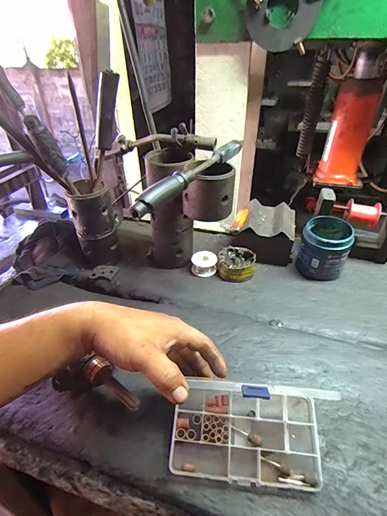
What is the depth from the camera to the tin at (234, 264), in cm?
61.9
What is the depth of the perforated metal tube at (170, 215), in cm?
60.8
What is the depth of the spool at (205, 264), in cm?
62.7
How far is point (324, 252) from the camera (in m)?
0.560
